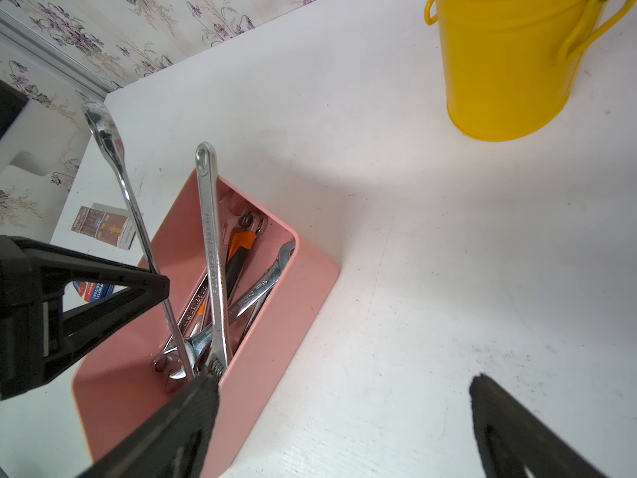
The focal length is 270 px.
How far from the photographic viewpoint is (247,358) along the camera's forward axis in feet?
0.668

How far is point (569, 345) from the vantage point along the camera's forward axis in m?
0.163

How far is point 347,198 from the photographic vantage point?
0.273 metres

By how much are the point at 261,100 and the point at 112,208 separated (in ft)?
1.147

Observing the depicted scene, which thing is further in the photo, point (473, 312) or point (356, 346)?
point (356, 346)

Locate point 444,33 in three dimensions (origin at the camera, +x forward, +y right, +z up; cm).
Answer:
(17.7, 8.6, 13.0)

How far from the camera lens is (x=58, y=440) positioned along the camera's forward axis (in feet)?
1.313

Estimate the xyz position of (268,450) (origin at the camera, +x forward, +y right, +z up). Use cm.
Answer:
(24.4, -4.4, -17.7)

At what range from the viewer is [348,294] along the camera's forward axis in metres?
0.245

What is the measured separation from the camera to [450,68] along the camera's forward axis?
19.4cm

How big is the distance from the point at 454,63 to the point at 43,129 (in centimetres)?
74.1

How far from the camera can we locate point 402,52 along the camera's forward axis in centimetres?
29.2

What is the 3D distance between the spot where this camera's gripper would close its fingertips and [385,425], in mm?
144

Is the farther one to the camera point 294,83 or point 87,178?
point 87,178

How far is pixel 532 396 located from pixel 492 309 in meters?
0.054

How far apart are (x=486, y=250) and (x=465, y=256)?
0.015m

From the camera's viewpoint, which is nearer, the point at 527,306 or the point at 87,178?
the point at 527,306

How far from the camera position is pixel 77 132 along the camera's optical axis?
2.256ft

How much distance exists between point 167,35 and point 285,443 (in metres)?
0.693

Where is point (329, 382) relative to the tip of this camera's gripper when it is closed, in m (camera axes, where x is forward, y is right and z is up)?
(0.138, 0.004, -0.066)

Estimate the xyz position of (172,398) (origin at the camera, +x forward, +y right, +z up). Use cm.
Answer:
(8.6, -4.5, -4.6)

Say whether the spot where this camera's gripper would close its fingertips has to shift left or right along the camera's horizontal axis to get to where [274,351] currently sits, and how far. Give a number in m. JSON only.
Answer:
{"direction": "left", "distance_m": 0.042}

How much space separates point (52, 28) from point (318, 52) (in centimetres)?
64.7

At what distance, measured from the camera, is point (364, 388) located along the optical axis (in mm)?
218

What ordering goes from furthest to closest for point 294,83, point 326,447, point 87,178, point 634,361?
point 87,178
point 294,83
point 326,447
point 634,361

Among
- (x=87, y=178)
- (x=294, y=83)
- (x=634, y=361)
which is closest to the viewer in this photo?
(x=634, y=361)

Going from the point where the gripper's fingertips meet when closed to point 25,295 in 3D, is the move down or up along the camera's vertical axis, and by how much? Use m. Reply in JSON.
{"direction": "up", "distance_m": 0.024}
